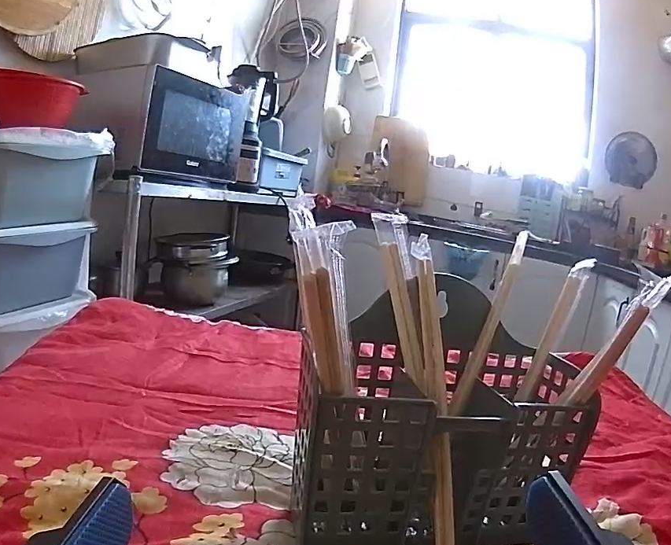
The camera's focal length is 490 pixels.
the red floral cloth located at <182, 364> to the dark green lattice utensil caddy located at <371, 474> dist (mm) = 327
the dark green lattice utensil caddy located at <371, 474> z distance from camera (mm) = 235
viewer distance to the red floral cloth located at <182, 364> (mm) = 504
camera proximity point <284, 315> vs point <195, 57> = point <195, 57>
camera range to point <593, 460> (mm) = 389
